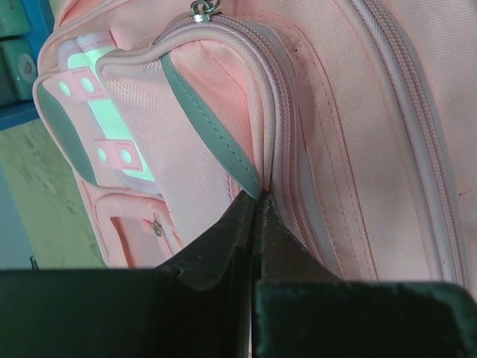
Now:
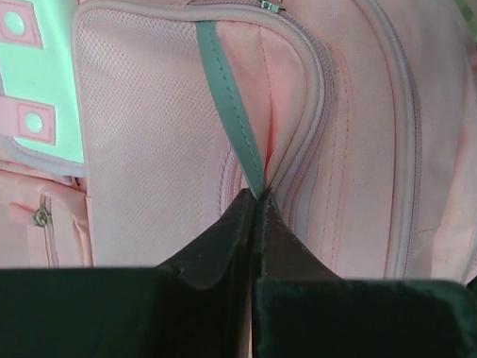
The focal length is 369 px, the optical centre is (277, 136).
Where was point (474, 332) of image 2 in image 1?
on the gripper
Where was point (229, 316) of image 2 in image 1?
on the gripper
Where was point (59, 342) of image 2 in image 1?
on the gripper
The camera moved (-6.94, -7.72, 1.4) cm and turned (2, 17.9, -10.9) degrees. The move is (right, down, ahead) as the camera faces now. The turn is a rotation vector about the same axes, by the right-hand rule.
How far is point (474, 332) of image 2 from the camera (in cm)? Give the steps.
In image 1: it moves with the camera, so can't triangulate
Estimated depth ≈ 3.2 cm
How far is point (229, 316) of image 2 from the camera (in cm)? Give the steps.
In image 1: it moves with the camera, so can't triangulate
Estimated depth ≈ 6.1 cm
